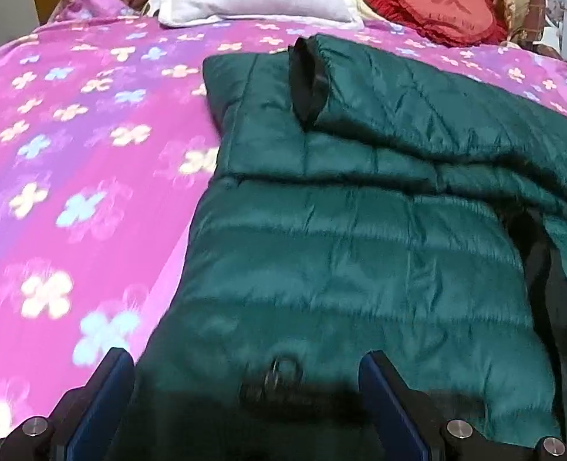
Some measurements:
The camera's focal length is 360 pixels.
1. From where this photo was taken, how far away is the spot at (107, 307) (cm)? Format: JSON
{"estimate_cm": 18.8}
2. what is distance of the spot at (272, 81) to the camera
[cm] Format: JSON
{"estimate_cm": 27.0}
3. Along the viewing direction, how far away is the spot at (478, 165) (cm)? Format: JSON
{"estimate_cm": 23.3}
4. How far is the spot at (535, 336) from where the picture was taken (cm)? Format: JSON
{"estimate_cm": 16.0}
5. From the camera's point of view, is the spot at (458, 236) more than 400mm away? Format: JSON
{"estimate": false}
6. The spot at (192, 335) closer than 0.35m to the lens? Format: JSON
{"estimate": true}
